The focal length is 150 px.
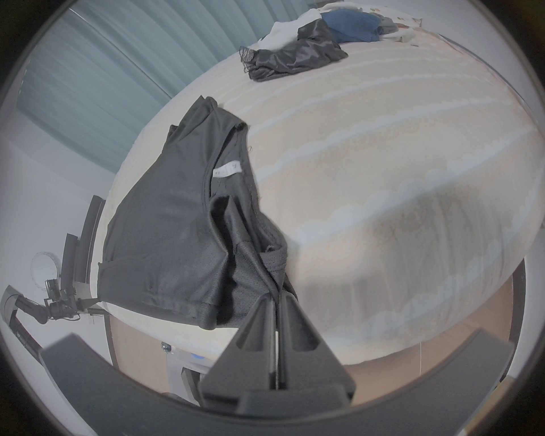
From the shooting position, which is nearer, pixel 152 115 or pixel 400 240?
pixel 400 240

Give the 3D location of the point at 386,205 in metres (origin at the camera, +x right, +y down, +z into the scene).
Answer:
(0.082, -0.009, 0.090)

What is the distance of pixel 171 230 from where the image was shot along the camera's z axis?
0.562 feet

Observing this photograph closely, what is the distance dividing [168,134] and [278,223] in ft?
1.294

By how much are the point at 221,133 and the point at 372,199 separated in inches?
8.35

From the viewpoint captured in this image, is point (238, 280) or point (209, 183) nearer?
point (238, 280)

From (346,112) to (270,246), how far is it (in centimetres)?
16.3

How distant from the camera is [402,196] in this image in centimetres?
8.6

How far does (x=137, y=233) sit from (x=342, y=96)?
1.303ft

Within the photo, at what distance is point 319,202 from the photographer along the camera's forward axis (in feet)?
0.367

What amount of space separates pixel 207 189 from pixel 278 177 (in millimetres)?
87

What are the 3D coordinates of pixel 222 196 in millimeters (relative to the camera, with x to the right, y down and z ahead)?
(-49, -22, 141)

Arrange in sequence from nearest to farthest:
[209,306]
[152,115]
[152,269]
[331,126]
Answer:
[209,306]
[331,126]
[152,269]
[152,115]

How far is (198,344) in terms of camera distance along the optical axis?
0.374ft

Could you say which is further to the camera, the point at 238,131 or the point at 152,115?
the point at 152,115

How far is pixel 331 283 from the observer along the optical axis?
0.295 ft

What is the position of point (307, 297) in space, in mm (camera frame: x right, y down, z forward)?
(24, 54, 93)

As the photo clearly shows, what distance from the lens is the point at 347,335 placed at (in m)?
0.075

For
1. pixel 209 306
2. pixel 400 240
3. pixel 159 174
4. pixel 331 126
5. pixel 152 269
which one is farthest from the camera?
pixel 159 174

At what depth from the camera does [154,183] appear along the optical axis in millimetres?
246

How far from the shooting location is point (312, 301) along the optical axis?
91 millimetres

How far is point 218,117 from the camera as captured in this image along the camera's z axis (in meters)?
0.213

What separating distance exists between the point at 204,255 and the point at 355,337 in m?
0.136
